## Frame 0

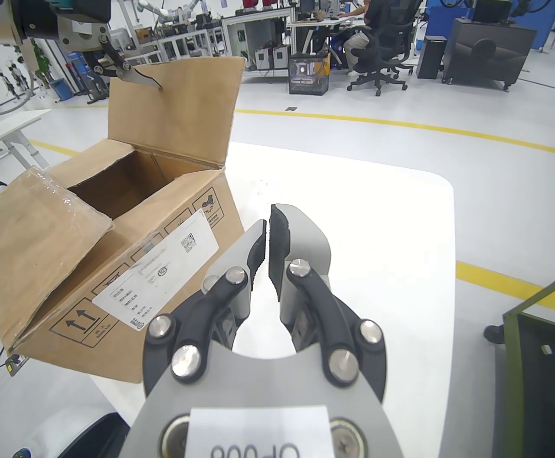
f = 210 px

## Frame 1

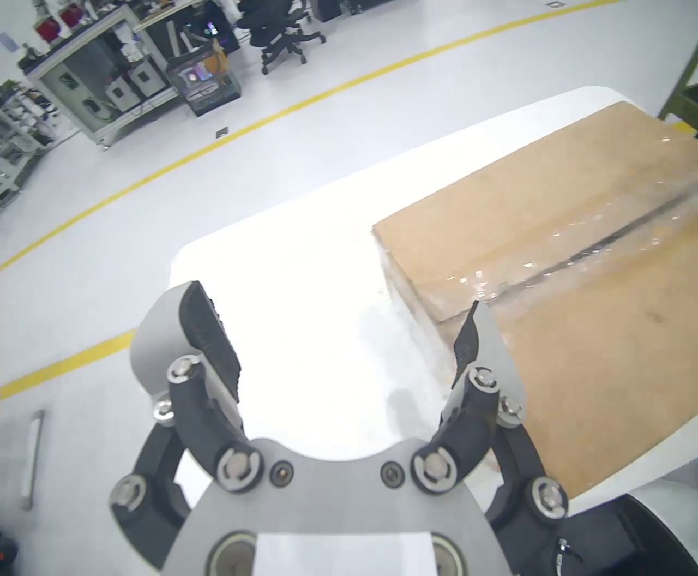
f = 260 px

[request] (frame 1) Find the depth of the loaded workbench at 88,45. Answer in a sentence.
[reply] The camera is separated from the loaded workbench at 88,45 by 209.5 cm.
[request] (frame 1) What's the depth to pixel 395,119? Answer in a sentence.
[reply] From the lens, pixel 395,119 is about 156.0 cm away.
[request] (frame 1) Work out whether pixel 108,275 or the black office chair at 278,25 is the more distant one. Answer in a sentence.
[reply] Measured from the camera, the farther of pixel 108,275 and the black office chair at 278,25 is the black office chair at 278,25.
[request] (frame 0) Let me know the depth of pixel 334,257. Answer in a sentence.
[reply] Looking through the camera, pixel 334,257 is about 32.6 cm away.
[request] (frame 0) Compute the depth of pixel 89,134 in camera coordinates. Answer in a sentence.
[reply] Relative to the camera, pixel 89,134 sits at a depth of 273.2 cm.
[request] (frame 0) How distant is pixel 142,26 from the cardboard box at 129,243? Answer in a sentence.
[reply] Taking depth into account, the cardboard box at 129,243 and pixel 142,26 are 634.1 cm apart.
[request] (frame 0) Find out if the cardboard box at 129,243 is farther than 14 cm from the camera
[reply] yes
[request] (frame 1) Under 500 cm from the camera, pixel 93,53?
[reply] yes
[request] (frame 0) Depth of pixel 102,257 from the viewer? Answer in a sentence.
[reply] The depth of pixel 102,257 is 18.4 cm.
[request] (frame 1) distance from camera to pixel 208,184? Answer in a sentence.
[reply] The estimated depth of pixel 208,184 from the camera is 173.6 cm.
